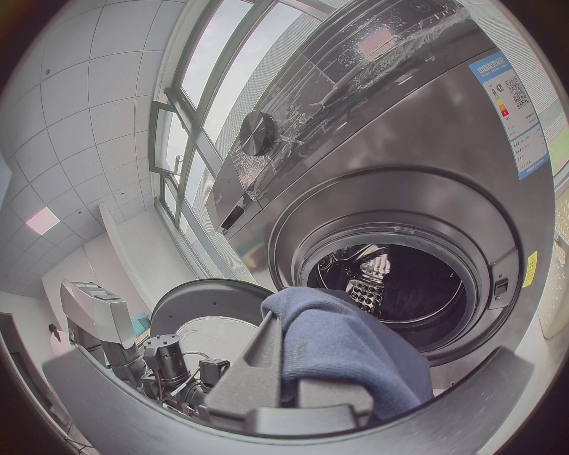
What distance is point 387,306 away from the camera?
369mm

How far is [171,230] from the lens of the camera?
3113mm

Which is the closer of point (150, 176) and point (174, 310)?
point (174, 310)

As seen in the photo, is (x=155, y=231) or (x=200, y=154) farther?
(x=155, y=231)

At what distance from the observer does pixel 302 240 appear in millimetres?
248

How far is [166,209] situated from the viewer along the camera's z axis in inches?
126.92

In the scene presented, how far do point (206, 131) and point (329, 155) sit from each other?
1816 millimetres

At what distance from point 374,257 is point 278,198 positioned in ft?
1.466

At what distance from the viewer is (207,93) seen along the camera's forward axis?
42.76 inches

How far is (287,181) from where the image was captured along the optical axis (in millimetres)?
197

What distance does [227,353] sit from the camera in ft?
0.892

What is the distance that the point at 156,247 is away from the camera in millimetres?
2851

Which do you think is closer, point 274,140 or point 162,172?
point 274,140

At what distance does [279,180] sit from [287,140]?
2.23 inches

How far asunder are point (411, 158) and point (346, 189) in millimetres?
75

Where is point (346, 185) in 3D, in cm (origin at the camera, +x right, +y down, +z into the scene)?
(6.8, -4.6, 16.2)

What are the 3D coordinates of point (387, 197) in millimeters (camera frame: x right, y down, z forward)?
(107, -31, 143)

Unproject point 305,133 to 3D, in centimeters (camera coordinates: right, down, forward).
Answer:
(2.1, -9.9, 14.7)

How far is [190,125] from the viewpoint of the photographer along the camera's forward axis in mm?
1339

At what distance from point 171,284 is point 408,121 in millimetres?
3906

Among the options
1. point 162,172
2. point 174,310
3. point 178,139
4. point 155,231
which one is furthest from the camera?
point 155,231

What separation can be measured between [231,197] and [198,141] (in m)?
1.549

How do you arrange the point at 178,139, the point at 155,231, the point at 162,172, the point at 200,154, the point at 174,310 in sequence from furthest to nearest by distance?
the point at 155,231, the point at 162,172, the point at 178,139, the point at 200,154, the point at 174,310
